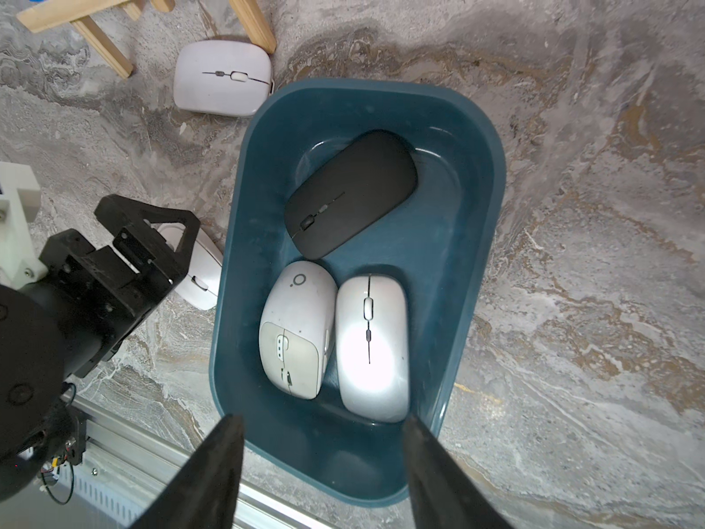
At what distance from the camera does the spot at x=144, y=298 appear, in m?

0.168 m

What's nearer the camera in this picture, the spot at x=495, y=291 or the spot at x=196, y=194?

the spot at x=495, y=291

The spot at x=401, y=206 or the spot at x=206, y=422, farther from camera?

the spot at x=206, y=422

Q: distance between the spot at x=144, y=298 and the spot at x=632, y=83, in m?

0.323 m

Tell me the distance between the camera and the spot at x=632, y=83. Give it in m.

0.199 m

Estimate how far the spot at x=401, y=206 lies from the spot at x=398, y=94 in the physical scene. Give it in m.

0.083 m

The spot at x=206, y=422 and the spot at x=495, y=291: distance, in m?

0.313 m

